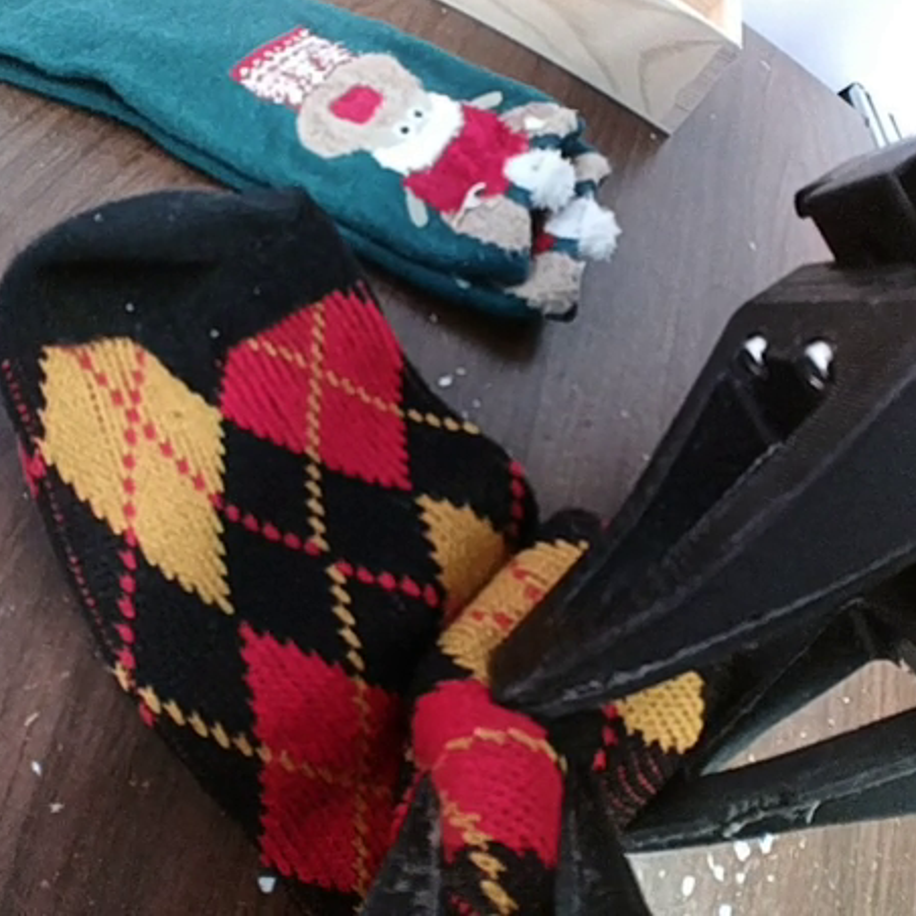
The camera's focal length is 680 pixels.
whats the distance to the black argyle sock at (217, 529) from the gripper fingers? 59 millimeters
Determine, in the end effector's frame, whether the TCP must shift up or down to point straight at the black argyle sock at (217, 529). up
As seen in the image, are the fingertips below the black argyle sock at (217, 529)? yes
